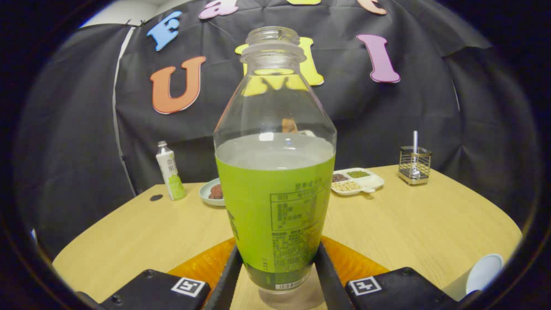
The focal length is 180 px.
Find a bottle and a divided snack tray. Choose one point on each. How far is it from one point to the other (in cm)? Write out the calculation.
Bottle: pixel (275, 159), depth ≈ 7.5 cm
Divided snack tray: pixel (368, 181), depth ≈ 44.2 cm
Offset across the image ≈ 25.0 cm
Depth offset = 44.2 - 7.5 = 36.7 cm
Distance = √(offset across the image² + depth offset²) = √(25.0² + 36.7²) = 44.4 cm
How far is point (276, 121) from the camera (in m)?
0.077
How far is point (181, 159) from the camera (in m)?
0.705
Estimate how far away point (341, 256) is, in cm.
10.5
